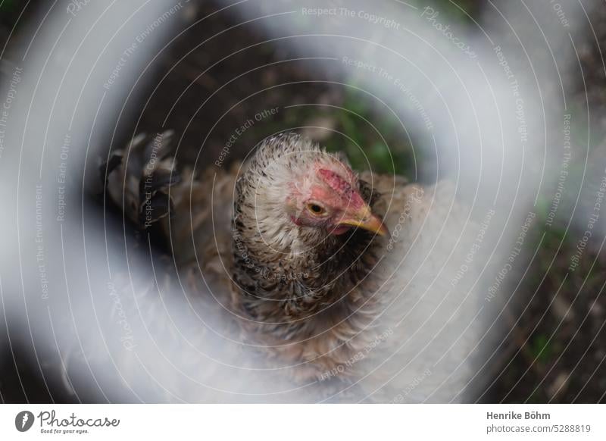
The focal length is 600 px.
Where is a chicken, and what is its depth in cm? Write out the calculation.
Location: (311, 260)
Opposite edges: (111, 160), (475, 342)
Size in pixels = √((475 - 111)² + (342 - 160)²) = 407 px
Real size ≈ 23.0 cm
Distance = focal length × real size / size in pixels = 600 × 23.0 / 407 = 33.9 cm
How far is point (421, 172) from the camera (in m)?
0.340
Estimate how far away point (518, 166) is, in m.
0.332
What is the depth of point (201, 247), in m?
0.351
